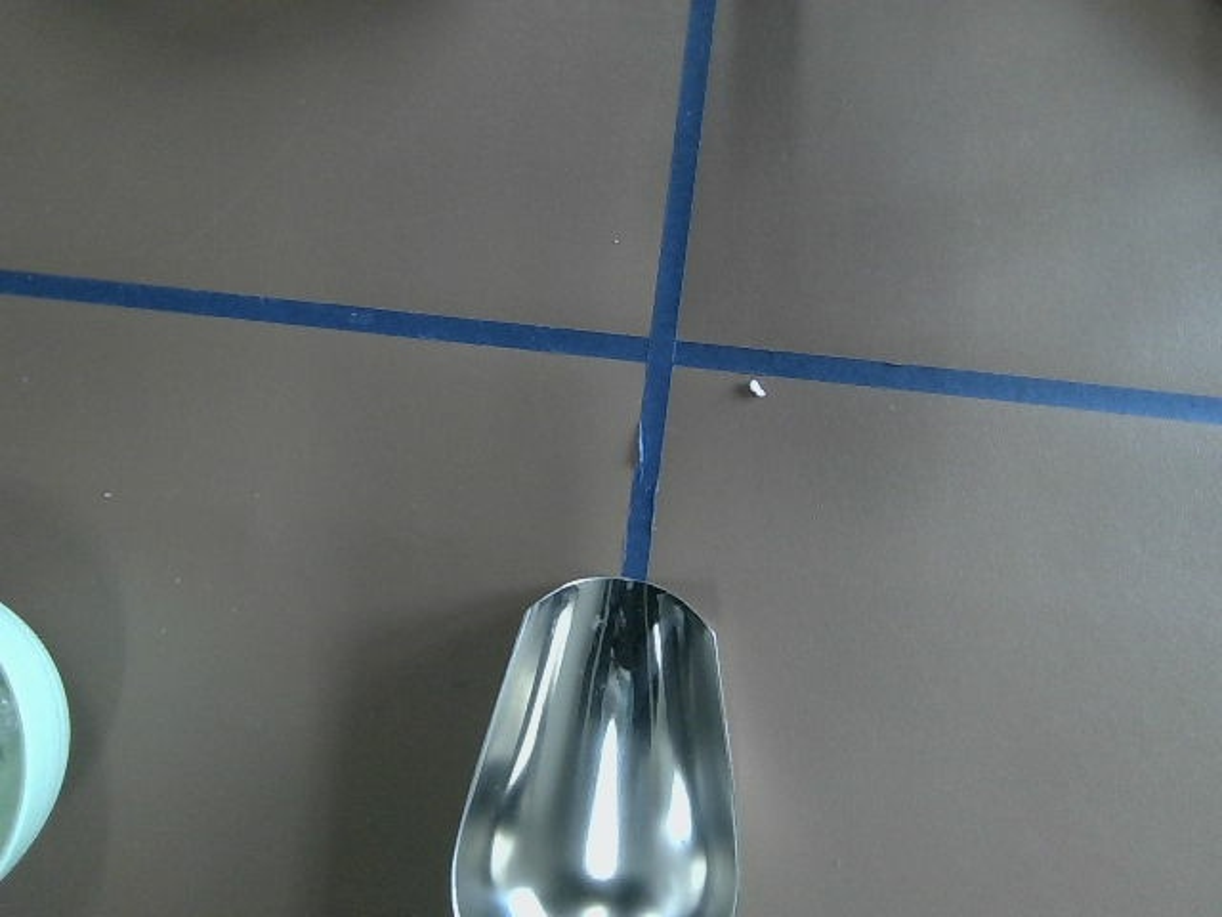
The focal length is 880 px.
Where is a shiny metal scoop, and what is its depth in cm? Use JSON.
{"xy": [600, 803], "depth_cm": 31.9}
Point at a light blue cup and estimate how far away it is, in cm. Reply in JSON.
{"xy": [35, 730], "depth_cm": 33.3}
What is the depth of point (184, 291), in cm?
35.9
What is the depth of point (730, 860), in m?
0.312
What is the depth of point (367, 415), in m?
0.353
